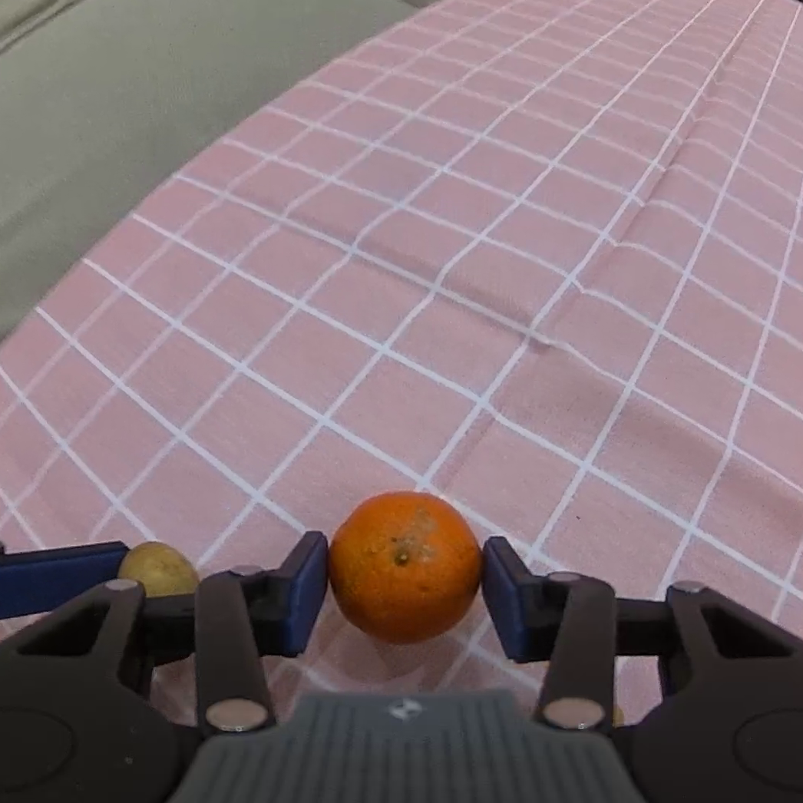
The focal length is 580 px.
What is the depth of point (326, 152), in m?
0.30
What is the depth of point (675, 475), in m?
0.20
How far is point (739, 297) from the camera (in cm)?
23.6
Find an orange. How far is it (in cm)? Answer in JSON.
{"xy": [406, 568], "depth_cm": 13.3}
